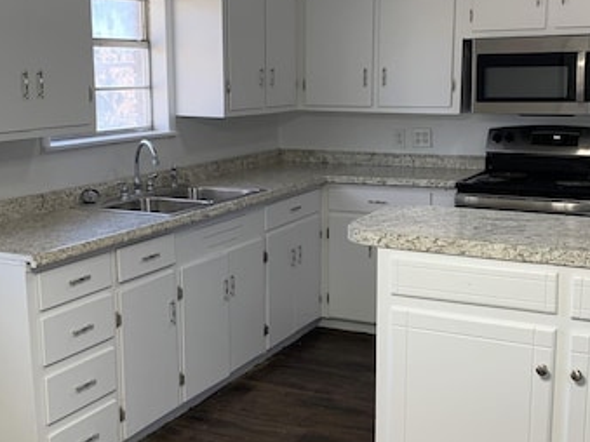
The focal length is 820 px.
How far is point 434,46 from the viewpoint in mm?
4663

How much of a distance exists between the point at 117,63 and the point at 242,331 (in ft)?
4.81

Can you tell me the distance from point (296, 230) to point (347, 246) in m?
0.38

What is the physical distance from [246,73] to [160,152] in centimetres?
65

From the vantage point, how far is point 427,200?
14.8 ft

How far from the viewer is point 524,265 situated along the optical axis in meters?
2.18

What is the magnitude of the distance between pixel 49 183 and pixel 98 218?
0.37 m

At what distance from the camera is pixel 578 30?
14.1 feet

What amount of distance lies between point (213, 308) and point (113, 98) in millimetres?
1177

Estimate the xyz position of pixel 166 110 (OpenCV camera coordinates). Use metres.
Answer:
(-0.68, -0.58, 4.34)

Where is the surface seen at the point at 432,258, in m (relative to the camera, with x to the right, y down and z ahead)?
(0.38, 0.10, 2.29)

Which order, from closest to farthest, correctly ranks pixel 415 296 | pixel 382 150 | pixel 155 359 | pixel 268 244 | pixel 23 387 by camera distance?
1. pixel 415 296
2. pixel 23 387
3. pixel 155 359
4. pixel 268 244
5. pixel 382 150

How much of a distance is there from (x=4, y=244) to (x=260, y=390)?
157 centimetres

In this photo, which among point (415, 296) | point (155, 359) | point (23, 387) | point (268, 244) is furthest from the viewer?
point (268, 244)

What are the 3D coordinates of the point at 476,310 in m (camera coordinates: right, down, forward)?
(0.50, 0.25, 2.26)

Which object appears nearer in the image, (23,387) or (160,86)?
(23,387)

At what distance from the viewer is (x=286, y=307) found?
4.46 metres

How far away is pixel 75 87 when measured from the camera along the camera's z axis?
334 centimetres

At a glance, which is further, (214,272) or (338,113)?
(338,113)

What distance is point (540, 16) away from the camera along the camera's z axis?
4.38 meters

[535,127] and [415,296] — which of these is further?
[535,127]

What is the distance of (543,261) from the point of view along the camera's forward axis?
2.15m

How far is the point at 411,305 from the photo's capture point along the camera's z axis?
7.68 feet
